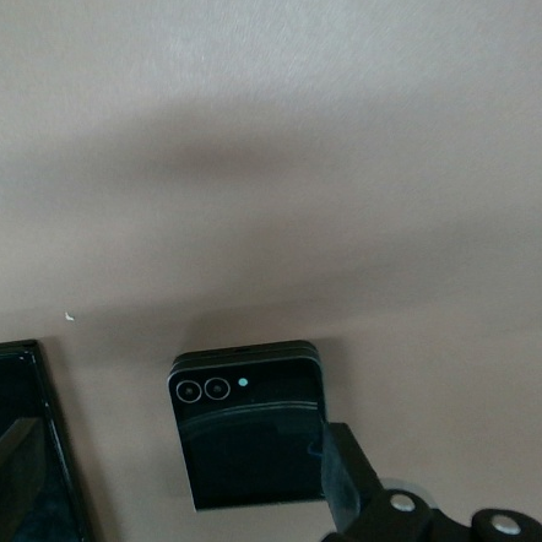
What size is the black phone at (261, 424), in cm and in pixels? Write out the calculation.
True size ≈ 6.9 cm
Edge pixels: (179, 433), (325, 418)
Size in the image = √((325 − 179)² + (433 − 418)²) = 147 px
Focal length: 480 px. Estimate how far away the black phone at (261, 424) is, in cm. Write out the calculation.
Distance = focal length × true size / size in the image = 480 × 6.9 / 147 = 22.5 cm
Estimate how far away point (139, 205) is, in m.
0.208
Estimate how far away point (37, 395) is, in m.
0.230
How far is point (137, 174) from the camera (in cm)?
20.4
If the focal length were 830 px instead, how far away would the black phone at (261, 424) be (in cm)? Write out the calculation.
Distance = focal length × true size / size in the image = 830 × 6.9 / 147 = 39.0 cm
